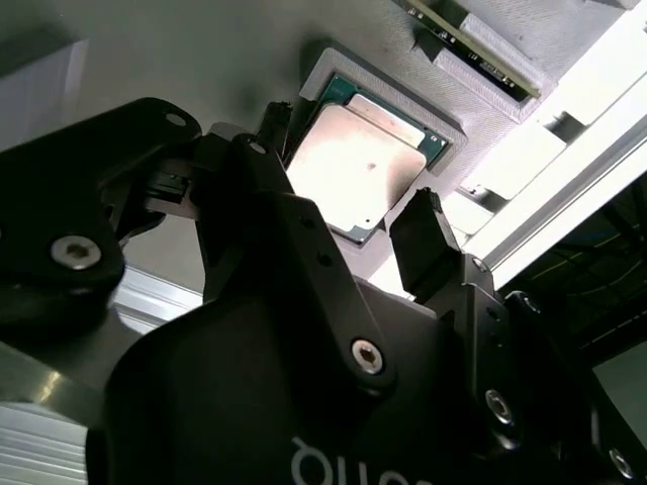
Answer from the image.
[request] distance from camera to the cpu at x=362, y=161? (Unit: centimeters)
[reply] 14.1 centimeters.
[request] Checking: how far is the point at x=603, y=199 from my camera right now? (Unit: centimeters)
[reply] 17.3 centimeters.
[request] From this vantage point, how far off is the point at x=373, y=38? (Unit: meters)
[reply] 0.129 meters.
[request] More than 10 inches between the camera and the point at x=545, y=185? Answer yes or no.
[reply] No.
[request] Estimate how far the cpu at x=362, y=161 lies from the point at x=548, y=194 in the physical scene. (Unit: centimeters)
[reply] 9.1 centimeters.
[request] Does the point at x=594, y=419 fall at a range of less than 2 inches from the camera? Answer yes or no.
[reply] No.
